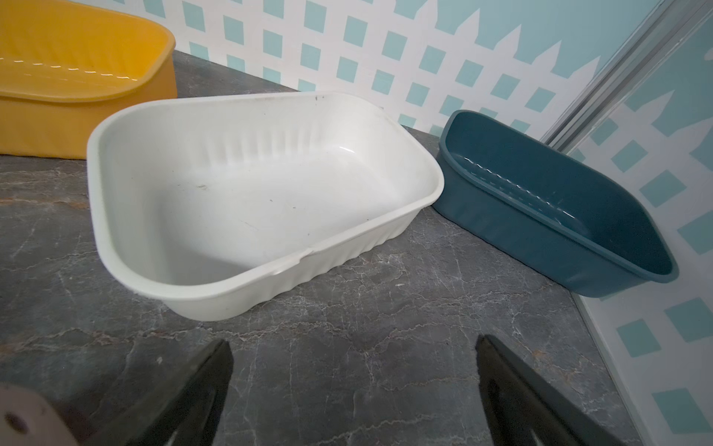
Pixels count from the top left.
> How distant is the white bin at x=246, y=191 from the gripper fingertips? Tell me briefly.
About 19.2 cm from the white bin.
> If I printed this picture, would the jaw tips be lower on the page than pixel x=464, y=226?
Yes.
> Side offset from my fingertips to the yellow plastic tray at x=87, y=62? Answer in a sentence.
I'd say 31.3 cm to the left.
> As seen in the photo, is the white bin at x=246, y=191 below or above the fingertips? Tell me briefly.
The white bin at x=246, y=191 appears above the fingertips in the photo.
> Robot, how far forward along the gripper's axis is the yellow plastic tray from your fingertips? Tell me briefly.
Something like 27.1 cm.
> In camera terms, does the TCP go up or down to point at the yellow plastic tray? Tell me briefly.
Up from the camera's view.
